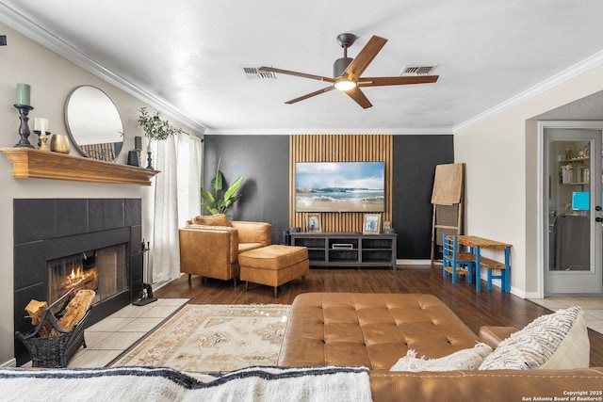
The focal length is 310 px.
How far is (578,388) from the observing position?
25.0 inches

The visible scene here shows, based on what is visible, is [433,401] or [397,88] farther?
[397,88]

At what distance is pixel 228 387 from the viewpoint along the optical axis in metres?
0.60

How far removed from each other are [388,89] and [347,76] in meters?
1.50

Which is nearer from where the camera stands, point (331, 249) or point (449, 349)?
point (449, 349)

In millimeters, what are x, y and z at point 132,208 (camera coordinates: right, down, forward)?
(-1884, 84, 3414)

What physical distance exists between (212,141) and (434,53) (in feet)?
13.5

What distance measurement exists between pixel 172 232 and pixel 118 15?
8.69 feet

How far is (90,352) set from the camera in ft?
7.65

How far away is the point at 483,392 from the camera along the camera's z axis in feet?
2.04

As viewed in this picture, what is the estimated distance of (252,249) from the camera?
170 inches

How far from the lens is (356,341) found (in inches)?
63.1

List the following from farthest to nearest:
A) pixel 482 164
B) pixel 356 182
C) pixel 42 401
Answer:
pixel 356 182 > pixel 482 164 > pixel 42 401

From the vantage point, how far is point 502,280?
3.96 m

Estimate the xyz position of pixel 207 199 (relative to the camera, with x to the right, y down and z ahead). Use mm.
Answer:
(-1603, -32, 5242)

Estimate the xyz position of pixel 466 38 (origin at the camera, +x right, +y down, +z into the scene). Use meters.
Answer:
(1.29, -1.27, 2.38)

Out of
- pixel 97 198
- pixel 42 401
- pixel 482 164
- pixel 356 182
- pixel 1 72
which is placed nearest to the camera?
pixel 42 401

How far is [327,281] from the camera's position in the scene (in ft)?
14.5

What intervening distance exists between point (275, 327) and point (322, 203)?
308cm

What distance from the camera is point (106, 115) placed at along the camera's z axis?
3.04 metres

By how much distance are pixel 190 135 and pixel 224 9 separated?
10.4 feet

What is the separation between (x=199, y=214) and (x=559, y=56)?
508cm

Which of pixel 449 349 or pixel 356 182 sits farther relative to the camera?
pixel 356 182
